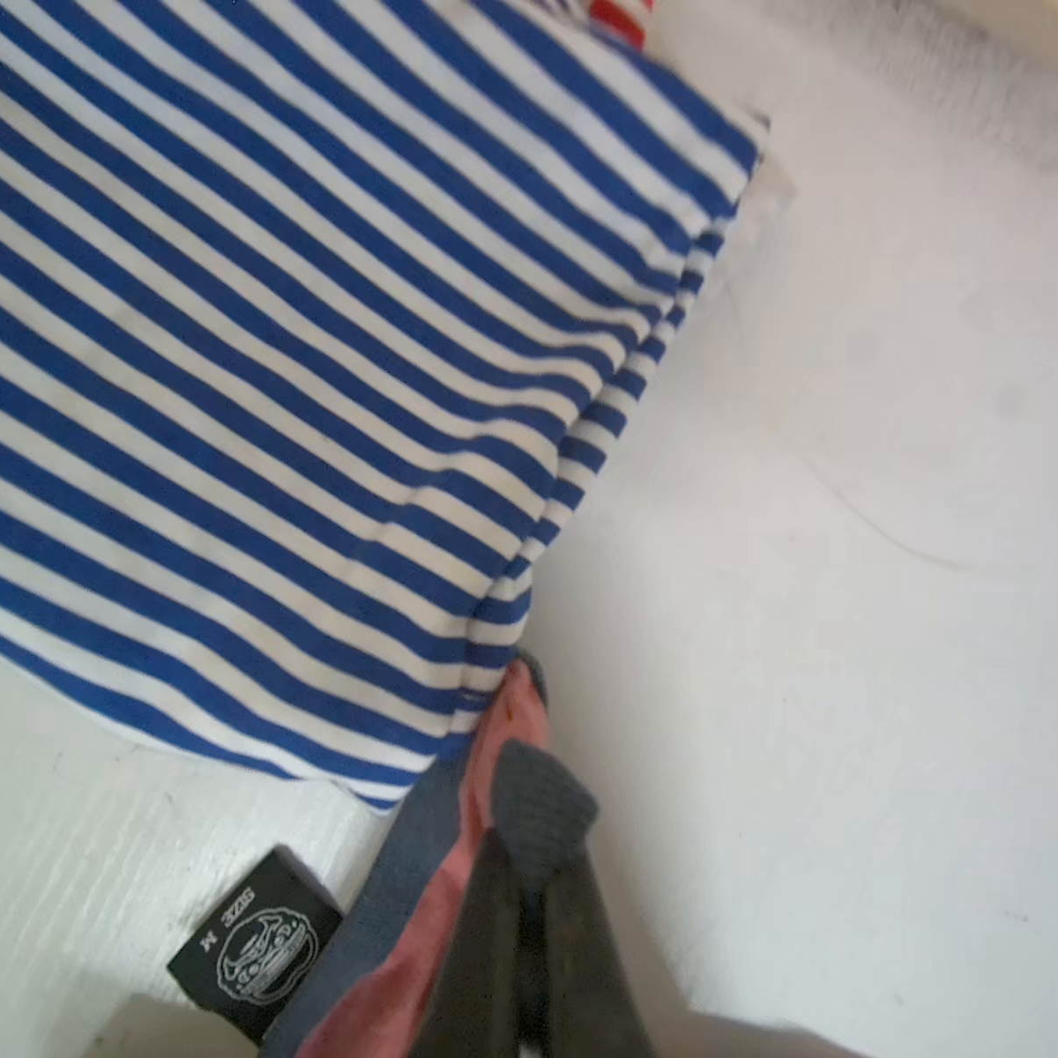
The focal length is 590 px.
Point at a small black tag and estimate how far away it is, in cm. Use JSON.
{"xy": [243, 964], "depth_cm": 16.7}
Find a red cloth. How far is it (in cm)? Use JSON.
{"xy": [372, 1023], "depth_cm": 16.0}
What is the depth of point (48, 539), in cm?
10.8
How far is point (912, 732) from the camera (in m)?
0.187
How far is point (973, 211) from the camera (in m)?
0.184
